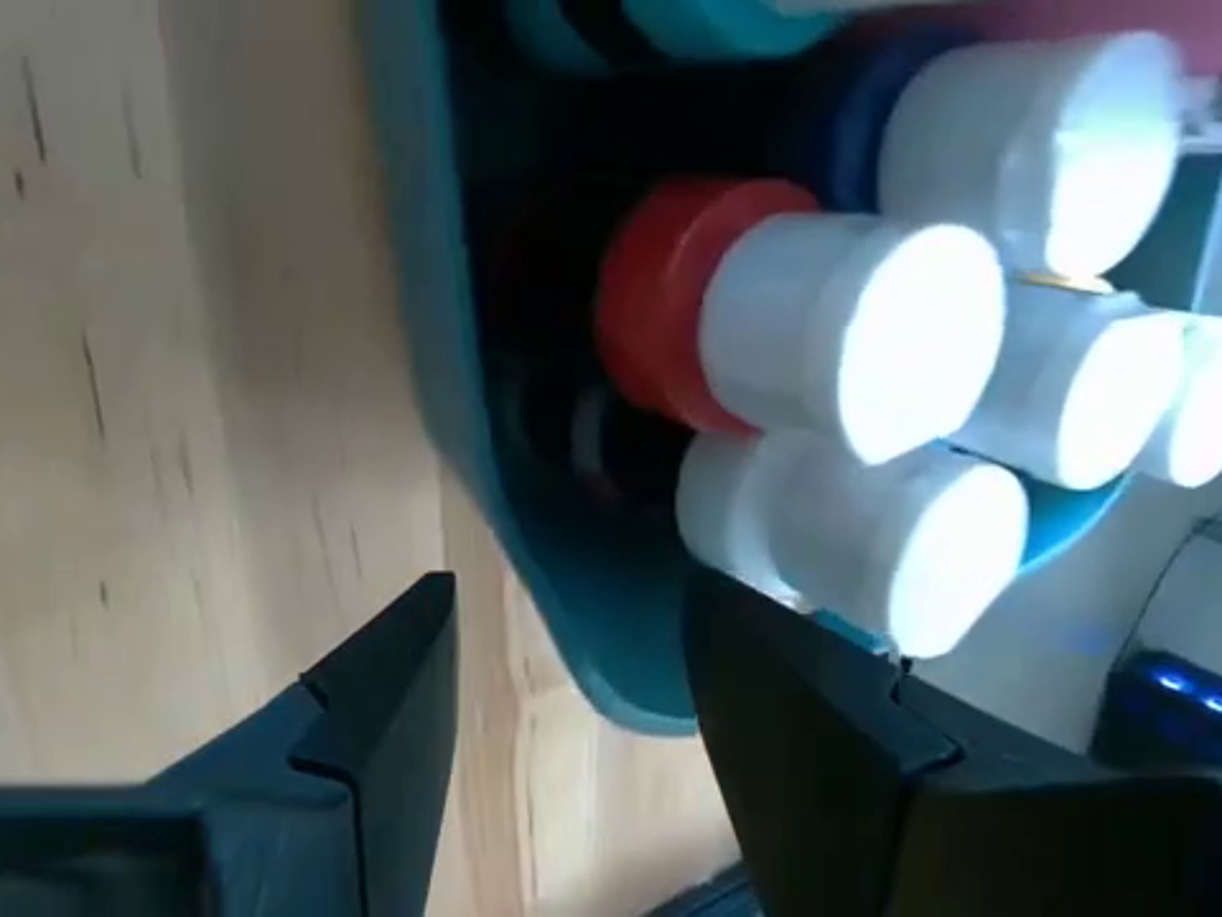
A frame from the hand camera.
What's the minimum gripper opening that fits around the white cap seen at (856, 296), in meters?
0.032 m
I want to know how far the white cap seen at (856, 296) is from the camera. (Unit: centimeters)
8.2 cm
